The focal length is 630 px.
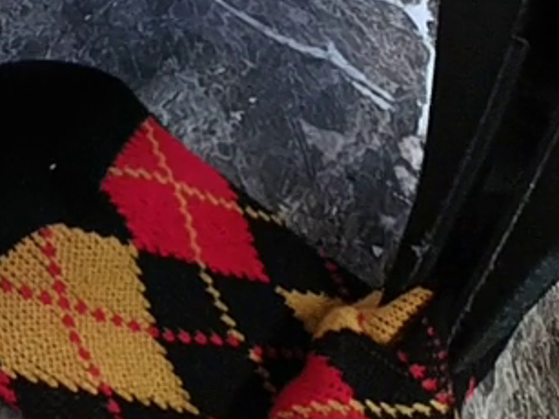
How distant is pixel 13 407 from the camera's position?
0.341 feet

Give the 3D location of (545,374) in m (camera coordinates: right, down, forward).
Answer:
(0.081, 0.050, 0.174)

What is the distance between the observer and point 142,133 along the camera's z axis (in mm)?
137

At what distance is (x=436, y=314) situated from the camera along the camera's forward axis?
12.3 cm

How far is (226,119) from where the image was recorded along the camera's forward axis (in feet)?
0.557

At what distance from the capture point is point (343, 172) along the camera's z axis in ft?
0.590

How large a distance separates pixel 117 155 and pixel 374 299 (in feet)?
0.210

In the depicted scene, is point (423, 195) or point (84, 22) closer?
point (423, 195)

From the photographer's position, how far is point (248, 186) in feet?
0.529

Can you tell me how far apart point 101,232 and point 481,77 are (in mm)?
79

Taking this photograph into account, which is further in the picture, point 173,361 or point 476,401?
point 476,401

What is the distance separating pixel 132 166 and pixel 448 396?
0.081 meters

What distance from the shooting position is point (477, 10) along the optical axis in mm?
106

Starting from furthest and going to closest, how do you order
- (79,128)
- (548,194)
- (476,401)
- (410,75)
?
(410,75), (476,401), (79,128), (548,194)

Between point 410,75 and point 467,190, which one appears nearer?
point 467,190

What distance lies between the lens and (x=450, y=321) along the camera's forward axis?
123 millimetres

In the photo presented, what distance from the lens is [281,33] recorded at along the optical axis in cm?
20.2

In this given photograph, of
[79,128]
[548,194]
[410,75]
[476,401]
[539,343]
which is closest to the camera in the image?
[548,194]

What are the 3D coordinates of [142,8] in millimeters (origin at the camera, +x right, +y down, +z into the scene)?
(-41, -61, 179)

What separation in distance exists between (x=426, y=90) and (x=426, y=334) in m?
0.126

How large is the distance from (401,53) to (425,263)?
0.411ft

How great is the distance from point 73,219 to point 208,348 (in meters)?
0.038

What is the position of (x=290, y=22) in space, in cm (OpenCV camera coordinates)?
(0.4, -6.4, 20.8)
